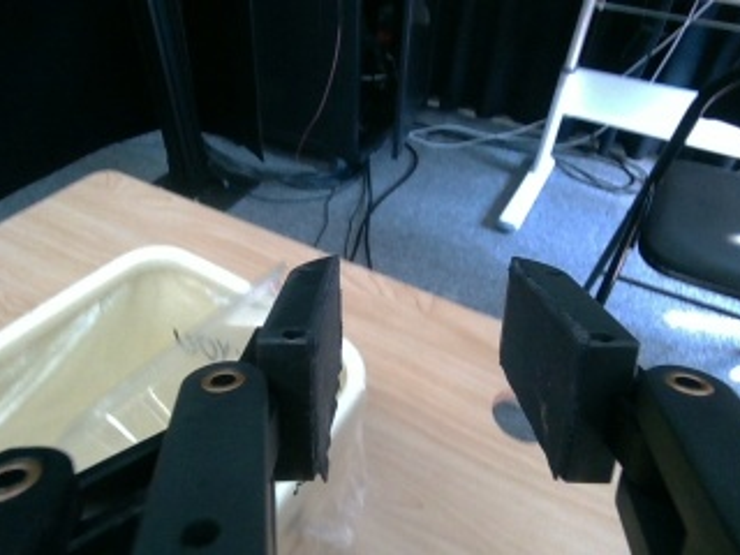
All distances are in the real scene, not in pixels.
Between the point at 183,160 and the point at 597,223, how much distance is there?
4.379 ft

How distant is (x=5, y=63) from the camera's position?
3.904 ft

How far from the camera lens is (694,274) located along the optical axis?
32.42 inches

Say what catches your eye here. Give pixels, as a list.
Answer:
- clear plastic bag [234, 336]

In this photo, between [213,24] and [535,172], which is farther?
[535,172]

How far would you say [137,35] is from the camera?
133.4cm

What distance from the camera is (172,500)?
50 mm

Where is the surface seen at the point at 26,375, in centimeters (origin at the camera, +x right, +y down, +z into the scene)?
(-16.6, 4.8, 24.3)

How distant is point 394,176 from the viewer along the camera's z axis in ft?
5.876

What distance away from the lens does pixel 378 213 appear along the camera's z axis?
1621 mm

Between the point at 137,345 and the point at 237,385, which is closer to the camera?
the point at 237,385

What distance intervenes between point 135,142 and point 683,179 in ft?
5.206

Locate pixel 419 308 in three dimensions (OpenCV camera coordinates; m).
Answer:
(0.046, 0.029, 0.464)

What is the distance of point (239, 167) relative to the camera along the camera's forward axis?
1.663 metres

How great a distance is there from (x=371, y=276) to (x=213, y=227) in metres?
0.183

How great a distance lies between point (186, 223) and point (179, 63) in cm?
105.0

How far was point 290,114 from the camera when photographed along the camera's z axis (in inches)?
59.85

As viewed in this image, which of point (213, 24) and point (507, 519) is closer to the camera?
point (507, 519)
